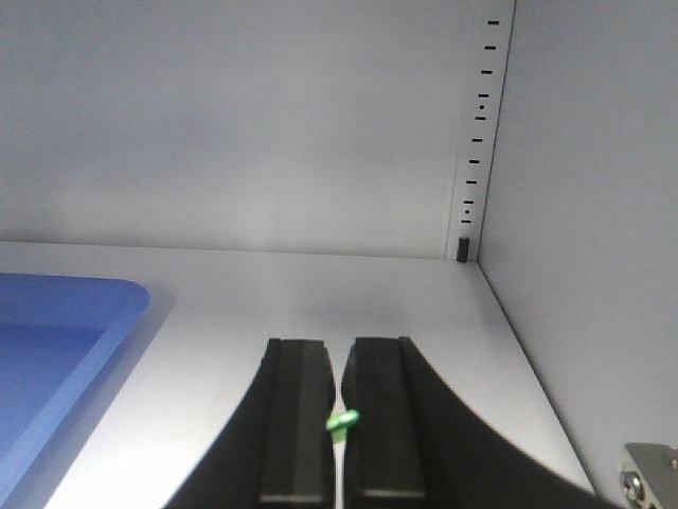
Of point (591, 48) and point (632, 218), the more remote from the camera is point (591, 48).
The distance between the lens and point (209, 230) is 0.538 m.
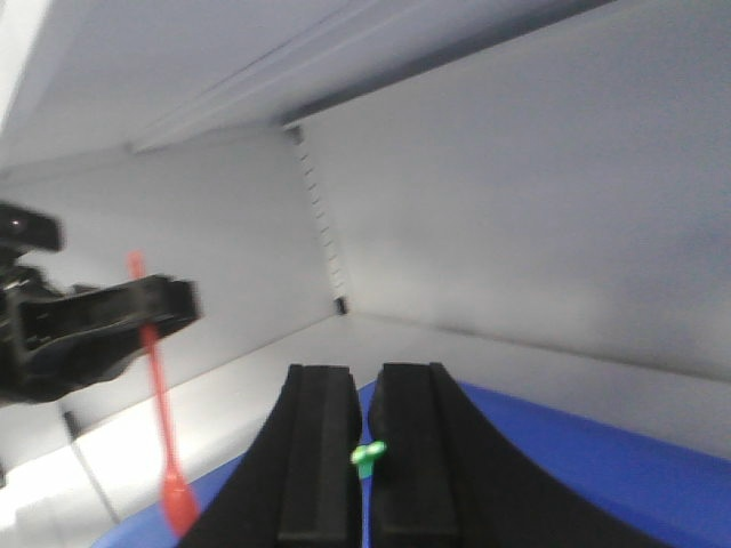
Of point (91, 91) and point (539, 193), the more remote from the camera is point (539, 193).
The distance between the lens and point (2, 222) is 0.298 m.
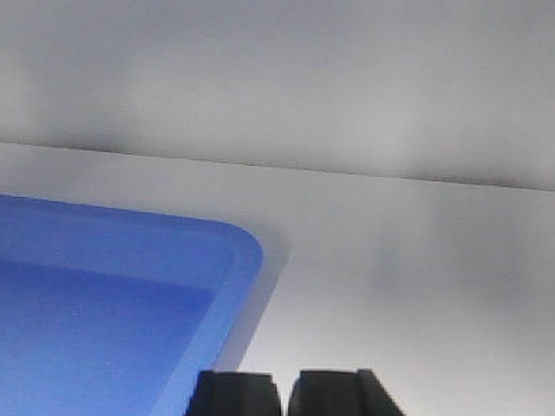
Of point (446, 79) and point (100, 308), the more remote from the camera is point (446, 79).
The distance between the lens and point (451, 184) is 0.477 m.
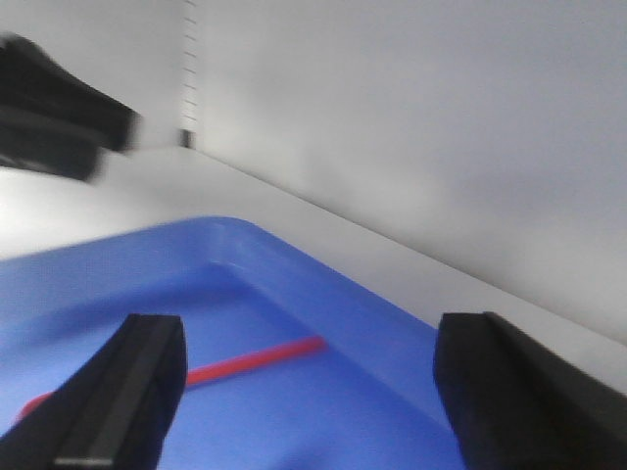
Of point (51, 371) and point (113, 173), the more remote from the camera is point (113, 173).
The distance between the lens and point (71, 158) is 0.213 m.
